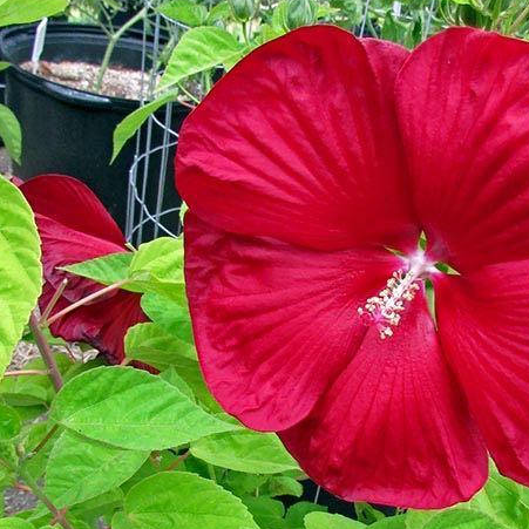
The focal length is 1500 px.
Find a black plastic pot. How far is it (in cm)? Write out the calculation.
Position in the image: (83, 119)
Endpoints: (13, 27), (165, 224)
Apparent span = √((165 - 13)² + (224 - 27)²) = 249 px
Physical span ≈ 39.4 cm
Distance from the camera = focal length × physical span / apparent span = 1500 × 39.4 / 249 = 237.3 cm
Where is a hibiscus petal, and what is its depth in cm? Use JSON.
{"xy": [508, 149], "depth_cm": 63.4}
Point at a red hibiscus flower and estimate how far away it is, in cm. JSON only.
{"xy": [412, 262], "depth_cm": 71.7}
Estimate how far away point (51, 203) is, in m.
0.883
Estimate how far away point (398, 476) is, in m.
0.674
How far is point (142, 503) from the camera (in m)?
0.810
